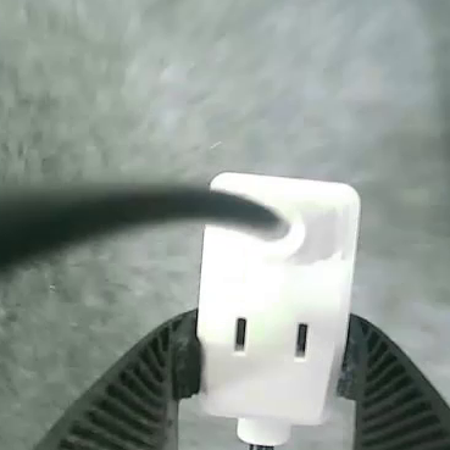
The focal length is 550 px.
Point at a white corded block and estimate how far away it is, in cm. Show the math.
Pixel: (275, 298)
Opposite edges: (198, 304), (348, 319)
Size in the image = sqrt((348 - 198)**2 + (319 - 304)**2) = 151 px
Actual size ~ 3.3 cm
Depth = focal length * actual size / size in the image = 550 * 3.3 / 151 = 12.0 cm
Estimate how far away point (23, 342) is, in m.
0.210
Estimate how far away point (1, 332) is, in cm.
21.0
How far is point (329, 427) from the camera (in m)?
0.208
